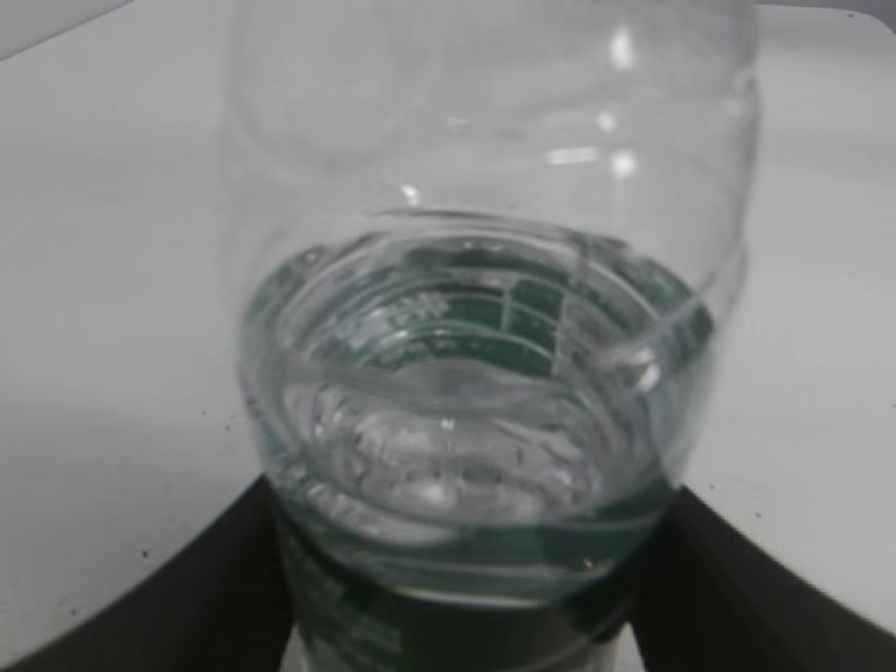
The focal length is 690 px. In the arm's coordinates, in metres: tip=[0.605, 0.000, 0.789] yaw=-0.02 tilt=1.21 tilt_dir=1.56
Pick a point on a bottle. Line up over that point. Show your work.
Bottle: at (476, 350)
Where the gripper would land: (462, 617)
Error right in the picture ~ 0.005 m
Error up in the picture ~ 0.081 m
Picture right, in the arm's axes = (cos(yaw), sin(yaw)) = (cos(-0.02), sin(-0.02)) = (1.000, -0.020)
Picture up, in the arm's axes = (-sin(yaw), cos(yaw)) = (0.020, 1.000)
Move = error right * picture right + error up * picture up = 0.005 * (1.000, -0.020) + 0.081 * (0.020, 1.000) = (0.007, 0.081) m
Goal = tip + move = (0.605, 0.000) + (0.007, 0.081) = (0.612, 0.081) m
Distance to move = sqrt(0.007**2 + 0.081**2) = 0.081 m
Lined up to begin with (within 0.02 m)? 0.081 >= 0.02, so no
